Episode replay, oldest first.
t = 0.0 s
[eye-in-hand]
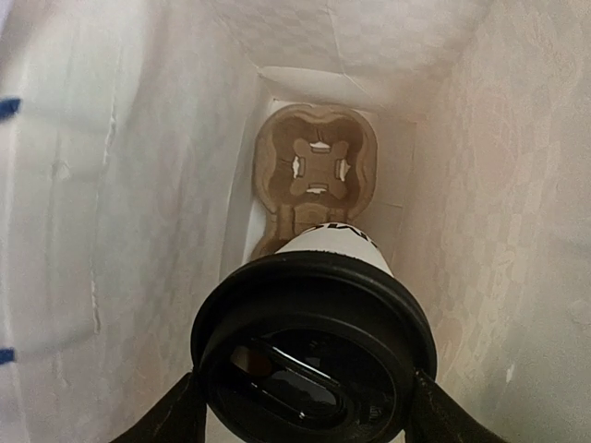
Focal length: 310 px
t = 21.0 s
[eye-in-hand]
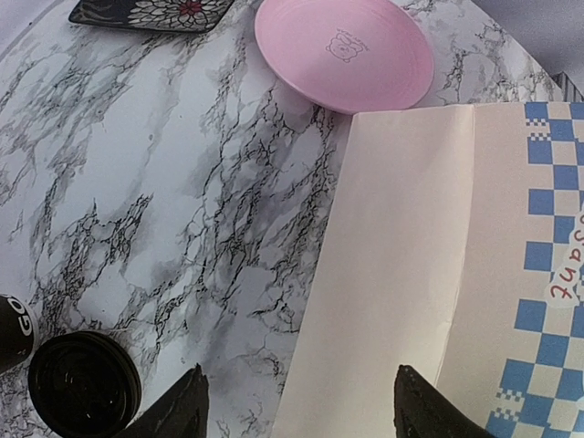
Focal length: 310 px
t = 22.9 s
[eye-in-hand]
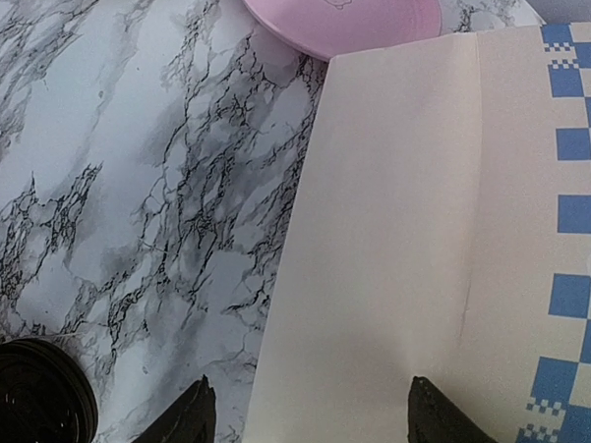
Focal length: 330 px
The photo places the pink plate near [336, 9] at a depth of 25.4 cm.
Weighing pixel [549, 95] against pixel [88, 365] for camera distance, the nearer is pixel [549, 95].
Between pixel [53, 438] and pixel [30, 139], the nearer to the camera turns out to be pixel [53, 438].
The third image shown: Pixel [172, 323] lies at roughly 20.5 cm from the camera.
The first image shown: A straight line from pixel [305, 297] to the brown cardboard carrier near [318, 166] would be 18.0 cm long.
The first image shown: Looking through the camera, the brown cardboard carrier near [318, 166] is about 24.8 cm away.
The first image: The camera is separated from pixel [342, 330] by 7.5 cm.
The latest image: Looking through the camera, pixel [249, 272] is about 22.1 cm away.
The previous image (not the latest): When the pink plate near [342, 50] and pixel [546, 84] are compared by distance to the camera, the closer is the pink plate near [342, 50].
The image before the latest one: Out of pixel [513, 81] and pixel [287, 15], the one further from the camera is pixel [513, 81].
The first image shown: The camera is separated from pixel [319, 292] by 8.4 cm.
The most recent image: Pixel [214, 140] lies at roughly 22.3 cm from the camera.
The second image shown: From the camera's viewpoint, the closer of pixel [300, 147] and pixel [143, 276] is pixel [143, 276].
